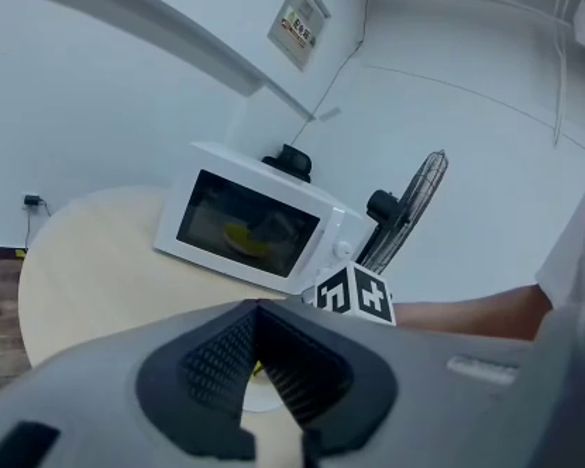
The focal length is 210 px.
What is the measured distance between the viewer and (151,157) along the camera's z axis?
0.981 metres

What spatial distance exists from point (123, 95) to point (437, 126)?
2004 millimetres

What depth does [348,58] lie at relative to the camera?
1.592 m

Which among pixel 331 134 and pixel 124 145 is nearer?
pixel 124 145

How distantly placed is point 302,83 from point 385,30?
3.524ft

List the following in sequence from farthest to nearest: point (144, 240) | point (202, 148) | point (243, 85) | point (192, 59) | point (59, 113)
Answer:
point (243, 85)
point (192, 59)
point (59, 113)
point (144, 240)
point (202, 148)

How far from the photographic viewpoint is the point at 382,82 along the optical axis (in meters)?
1.490

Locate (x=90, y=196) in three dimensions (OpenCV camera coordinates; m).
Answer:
(-0.550, -0.085, 0.421)

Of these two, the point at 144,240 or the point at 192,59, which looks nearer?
the point at 144,240

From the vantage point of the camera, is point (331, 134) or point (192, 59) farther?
point (331, 134)

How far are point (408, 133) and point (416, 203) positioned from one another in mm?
699

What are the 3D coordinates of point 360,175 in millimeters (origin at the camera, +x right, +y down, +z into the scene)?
(543, -448, 1640)

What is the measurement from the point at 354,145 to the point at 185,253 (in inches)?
63.62

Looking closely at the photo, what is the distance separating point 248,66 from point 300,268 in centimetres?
123.8

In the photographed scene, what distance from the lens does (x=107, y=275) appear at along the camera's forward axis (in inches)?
11.46

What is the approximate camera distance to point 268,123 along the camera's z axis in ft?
4.723

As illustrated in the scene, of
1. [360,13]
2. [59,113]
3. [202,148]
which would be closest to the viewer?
[202,148]

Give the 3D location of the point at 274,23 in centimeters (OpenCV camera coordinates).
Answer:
(-5.3, -127.1, 92.1)

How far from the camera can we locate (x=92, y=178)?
30.51 inches

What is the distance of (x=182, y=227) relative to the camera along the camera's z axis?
40.4 centimetres

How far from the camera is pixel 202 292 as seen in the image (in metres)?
0.405

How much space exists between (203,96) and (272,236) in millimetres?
1078

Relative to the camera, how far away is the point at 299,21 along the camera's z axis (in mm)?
1035
